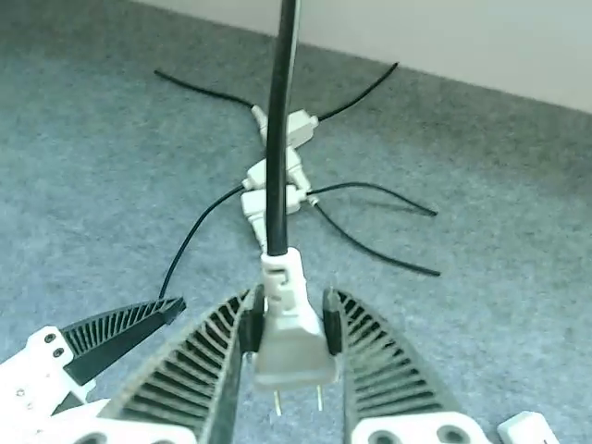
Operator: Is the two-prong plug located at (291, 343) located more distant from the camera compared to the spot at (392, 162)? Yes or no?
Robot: no
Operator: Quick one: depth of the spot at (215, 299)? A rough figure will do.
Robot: 14 inches
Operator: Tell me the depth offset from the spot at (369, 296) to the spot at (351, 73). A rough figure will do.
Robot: 4 inches
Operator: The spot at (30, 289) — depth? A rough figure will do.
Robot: 15 inches
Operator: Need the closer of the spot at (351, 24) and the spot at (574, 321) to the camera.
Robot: the spot at (574, 321)
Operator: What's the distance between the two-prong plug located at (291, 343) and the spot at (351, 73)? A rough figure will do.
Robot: 16 inches
